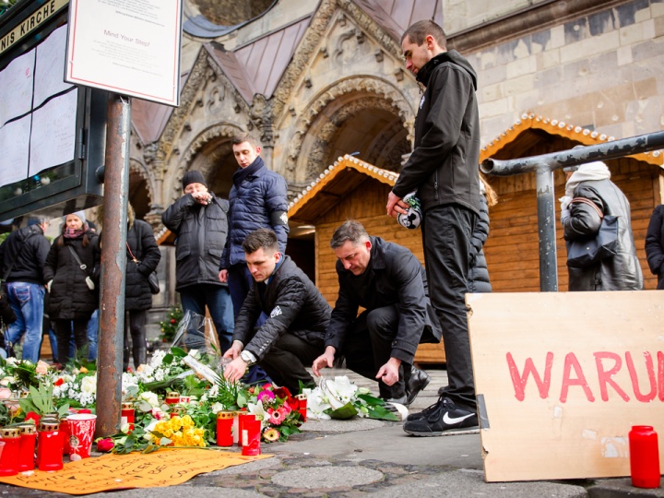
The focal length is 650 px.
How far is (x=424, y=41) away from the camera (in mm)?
3474

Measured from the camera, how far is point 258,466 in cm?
268

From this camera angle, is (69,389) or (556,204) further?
(556,204)

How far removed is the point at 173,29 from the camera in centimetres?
352

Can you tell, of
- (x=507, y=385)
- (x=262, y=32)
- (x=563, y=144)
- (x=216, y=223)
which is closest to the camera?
(x=507, y=385)

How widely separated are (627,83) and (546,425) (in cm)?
869

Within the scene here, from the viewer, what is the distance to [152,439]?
3.08 m

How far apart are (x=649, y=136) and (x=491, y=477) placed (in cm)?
134

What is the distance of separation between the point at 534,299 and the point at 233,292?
3460 mm

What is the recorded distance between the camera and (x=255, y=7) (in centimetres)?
2417

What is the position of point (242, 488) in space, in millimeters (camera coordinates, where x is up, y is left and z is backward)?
(-830, 311, -2285)

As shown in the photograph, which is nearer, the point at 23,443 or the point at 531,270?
the point at 23,443

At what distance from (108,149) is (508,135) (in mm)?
6362

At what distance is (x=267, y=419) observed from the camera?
136 inches

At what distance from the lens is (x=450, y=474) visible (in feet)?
7.74

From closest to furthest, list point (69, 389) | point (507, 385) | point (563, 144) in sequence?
point (507, 385)
point (69, 389)
point (563, 144)

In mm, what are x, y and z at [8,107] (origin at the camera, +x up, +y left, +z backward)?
(1028, 2345, -4851)

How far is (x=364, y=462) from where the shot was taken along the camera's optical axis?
2675mm

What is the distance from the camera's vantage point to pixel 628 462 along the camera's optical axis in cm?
220

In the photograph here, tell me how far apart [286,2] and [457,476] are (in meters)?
17.8

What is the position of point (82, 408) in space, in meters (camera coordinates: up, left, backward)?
(-0.92, 1.45, -3.86)

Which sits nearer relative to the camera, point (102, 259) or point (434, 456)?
point (434, 456)

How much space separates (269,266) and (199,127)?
14038 mm
